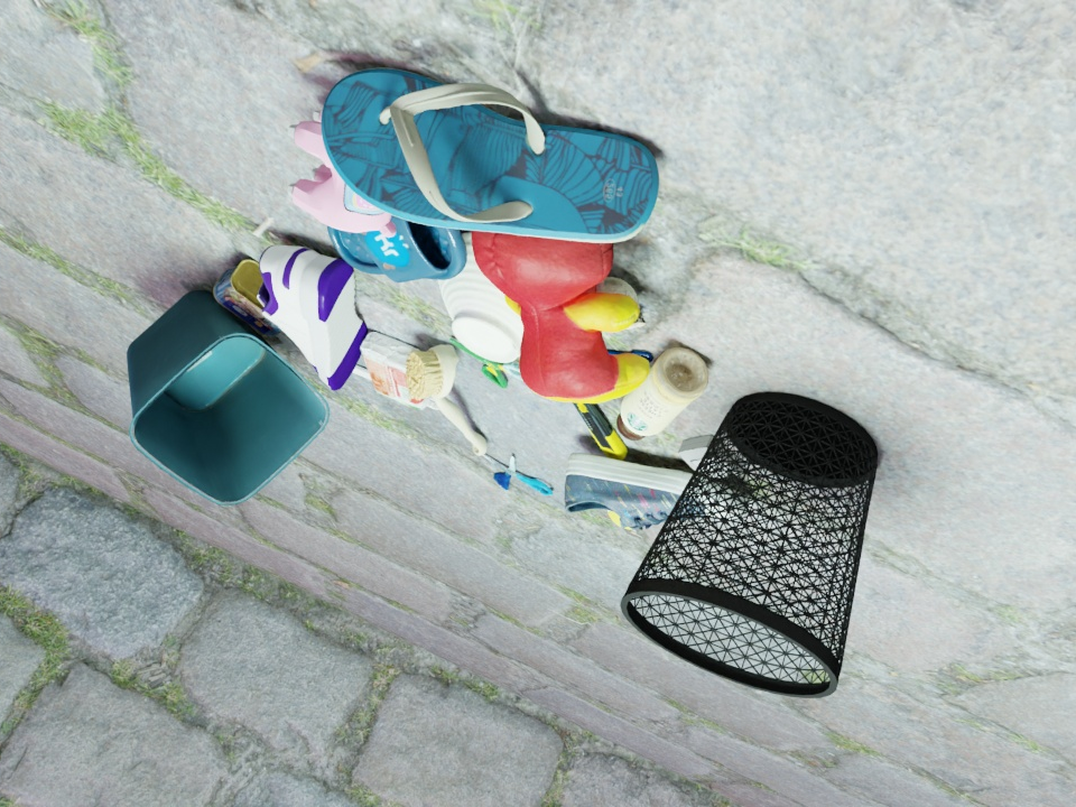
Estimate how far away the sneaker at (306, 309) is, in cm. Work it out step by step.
Edge pixels: (264, 250), (359, 359)
Real size across the view ~ 17.4 cm
Size in the image = sqrt((359 - 264)**2 + (359 - 250)**2) = 145 px
Focal length ~ 1030 px
Distance from the camera = focal length * real size / size in the image = 1030 * 17.4 / 145 = 123.6 cm
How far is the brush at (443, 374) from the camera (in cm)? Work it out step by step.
Edge pixels: (440, 344), (478, 456)
Real size across the view ~ 15.3 cm
Size in the image = sqrt((478 - 440)**2 + (456 - 344)**2) = 118 px
Distance from the camera = focal length * real size / size in the image = 1030 * 15.3 / 118 = 133.6 cm
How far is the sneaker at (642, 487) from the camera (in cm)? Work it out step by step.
Edge pixels: (572, 454), (704, 477)
Real size across the view ~ 16.5 cm
Size in the image = sqrt((704 - 572)**2 + (477 - 454)**2) = 134 px
Distance from the camera = focal length * real size / size in the image = 1030 * 16.5 / 134 = 126.8 cm
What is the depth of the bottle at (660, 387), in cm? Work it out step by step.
Edge pixels: (699, 353), (620, 433)
Real size across the view ~ 11.9 cm
Size in the image = sqrt((699 - 620)**2 + (433 - 353)**2) = 112 px
Distance from the camera = focal length * real size / size in the image = 1030 * 11.9 / 112 = 109.4 cm
